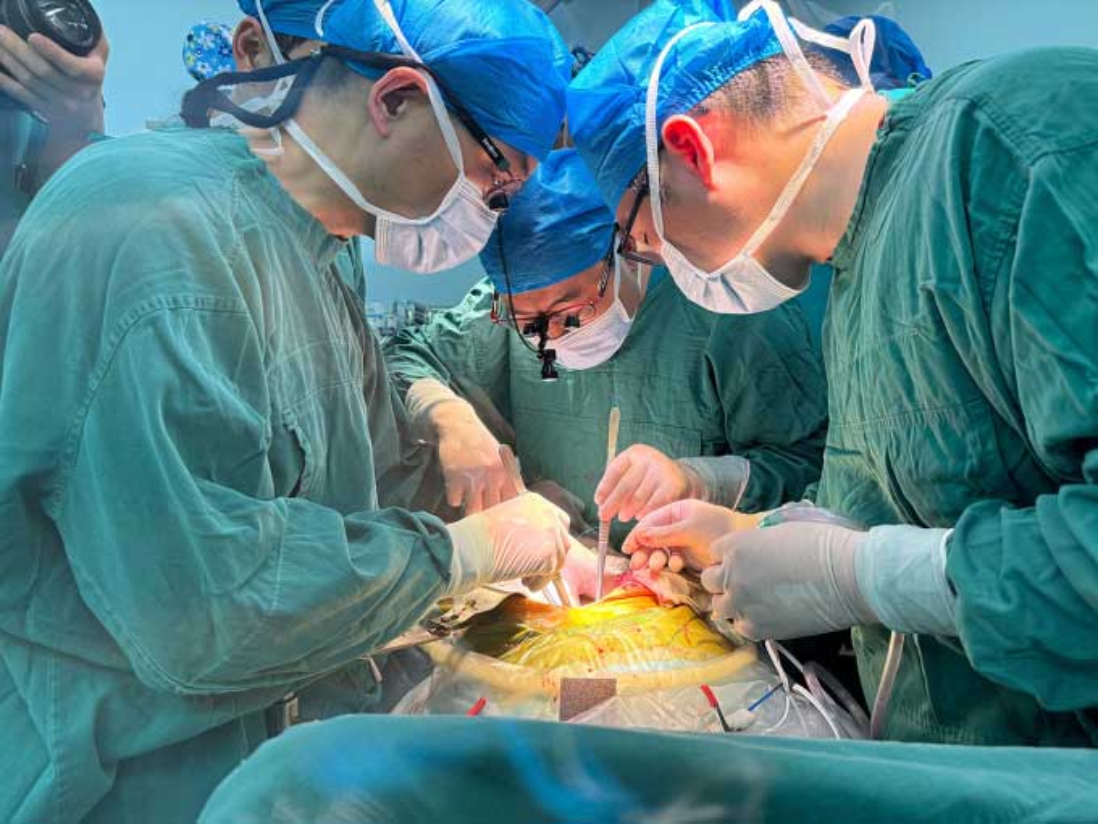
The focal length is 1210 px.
From this photo, how wide is the mask ear loop at (x=653, y=128)? ~0.3 in
Distance of the white surgical glove at (x=830, y=580) relative to the white face mask at (x=599, y=332)? ~21.1 in
Range to the white face mask at (x=599, y=332)? ~52.8 in
